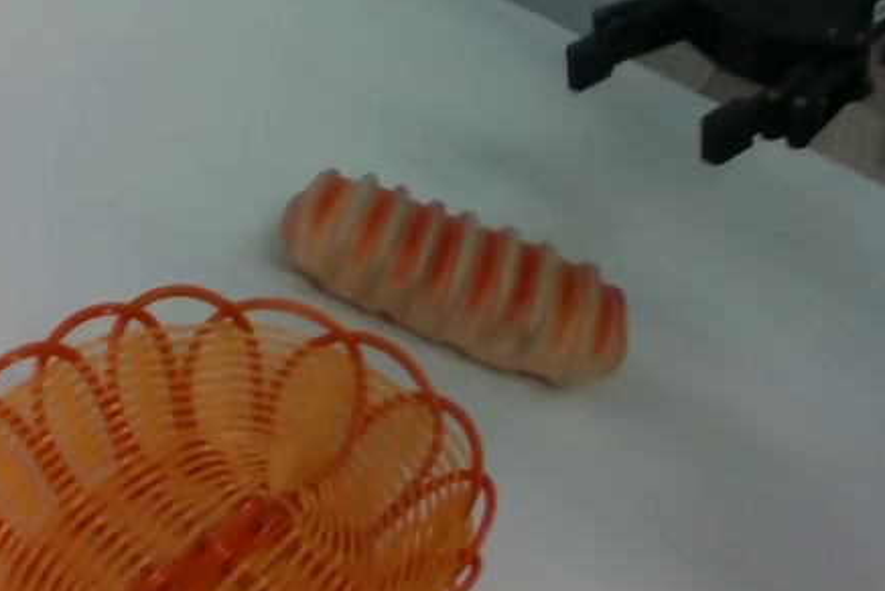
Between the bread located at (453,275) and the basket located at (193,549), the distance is 16.5 cm.
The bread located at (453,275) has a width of 5.1 cm.
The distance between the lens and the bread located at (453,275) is 46.0 cm.
